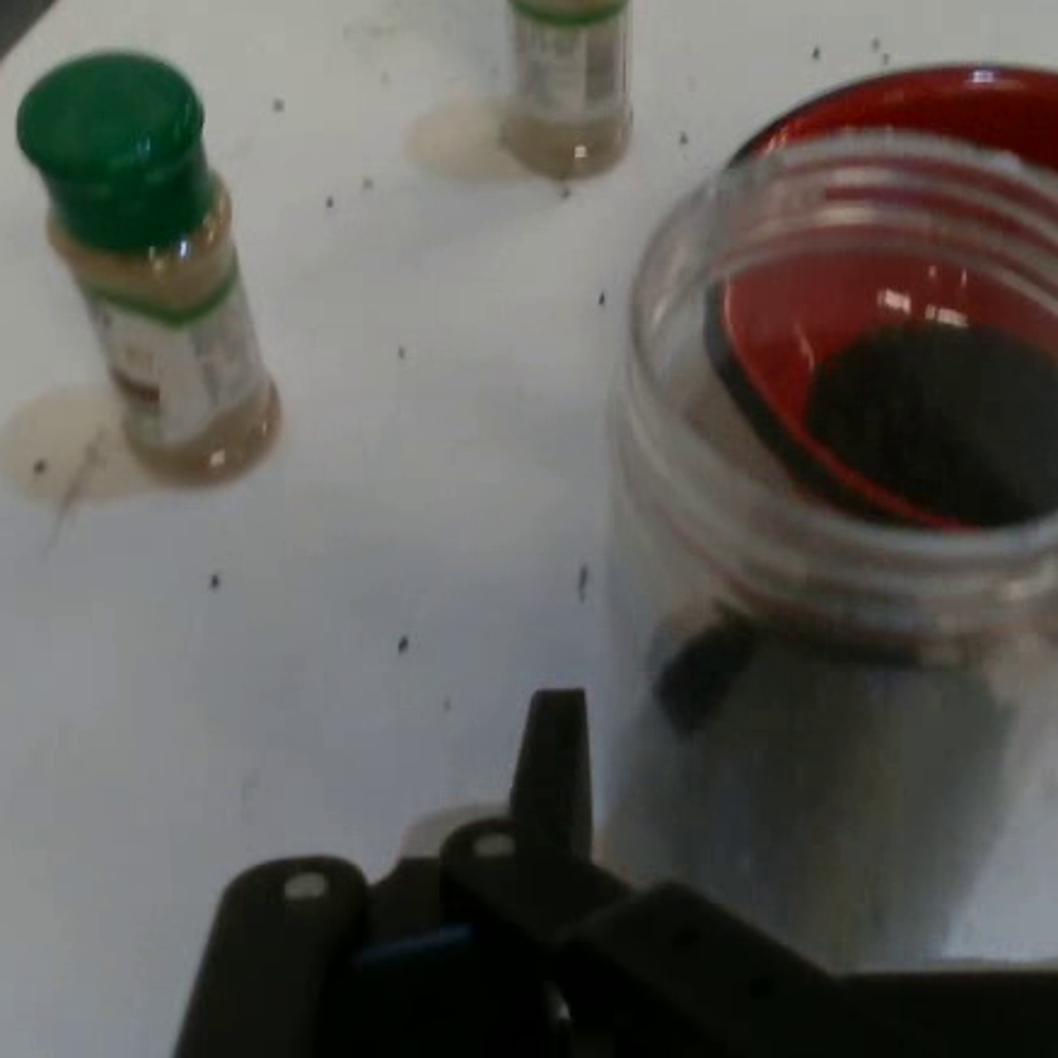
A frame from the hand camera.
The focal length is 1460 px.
Tell me if the jar seen at (x=109, y=126) is wider than 0.017 m. Write 1 for yes and 0 for no.
Answer: 1
I'd like the distance from the camera to the jar seen at (x=109, y=126).
Answer: Around 0.285 m.
